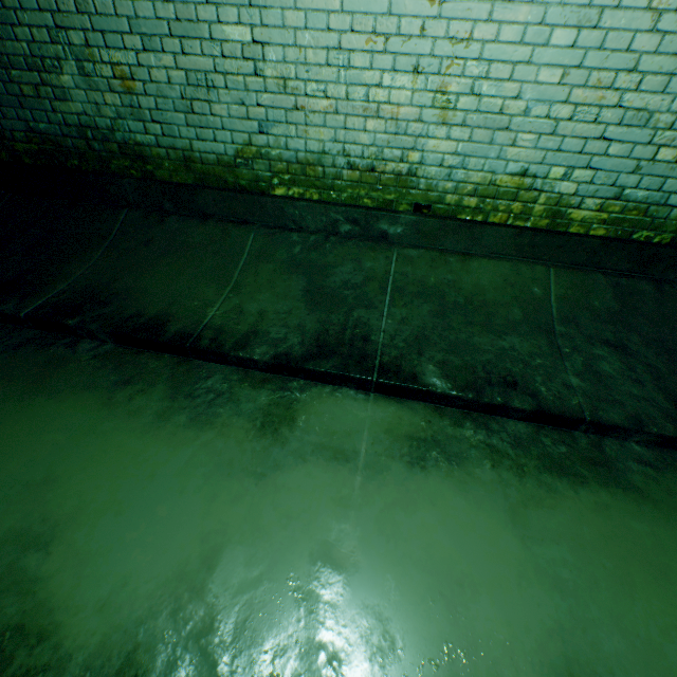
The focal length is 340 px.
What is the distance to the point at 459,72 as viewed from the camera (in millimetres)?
2273

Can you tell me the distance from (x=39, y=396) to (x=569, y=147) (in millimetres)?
3822

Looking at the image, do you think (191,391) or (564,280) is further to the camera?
(564,280)

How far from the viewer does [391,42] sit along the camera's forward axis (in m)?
2.25

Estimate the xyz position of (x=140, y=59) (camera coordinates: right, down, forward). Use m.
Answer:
(-1.51, -2.13, 2.58)

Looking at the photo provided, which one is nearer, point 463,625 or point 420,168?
point 463,625

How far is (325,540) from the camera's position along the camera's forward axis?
4.86 feet

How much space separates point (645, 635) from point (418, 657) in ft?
2.94

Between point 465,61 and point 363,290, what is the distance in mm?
1647

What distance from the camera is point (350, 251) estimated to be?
287cm

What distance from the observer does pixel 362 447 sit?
1859mm

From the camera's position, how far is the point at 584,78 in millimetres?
2176

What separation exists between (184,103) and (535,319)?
3.23 m

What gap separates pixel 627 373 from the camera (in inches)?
88.7

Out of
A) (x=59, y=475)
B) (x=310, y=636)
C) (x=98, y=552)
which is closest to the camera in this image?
(x=310, y=636)

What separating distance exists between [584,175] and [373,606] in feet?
9.94

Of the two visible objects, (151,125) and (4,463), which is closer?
(4,463)

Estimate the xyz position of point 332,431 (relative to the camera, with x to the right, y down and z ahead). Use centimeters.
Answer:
(-3, 53, 193)

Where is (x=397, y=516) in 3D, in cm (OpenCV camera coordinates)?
(27, 83, 158)

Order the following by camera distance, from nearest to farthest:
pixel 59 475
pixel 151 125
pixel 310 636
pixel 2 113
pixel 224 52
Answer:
pixel 310 636 → pixel 59 475 → pixel 224 52 → pixel 151 125 → pixel 2 113

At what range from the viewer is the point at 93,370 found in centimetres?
218

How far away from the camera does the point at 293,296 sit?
105 inches

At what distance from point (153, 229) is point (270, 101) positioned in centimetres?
149
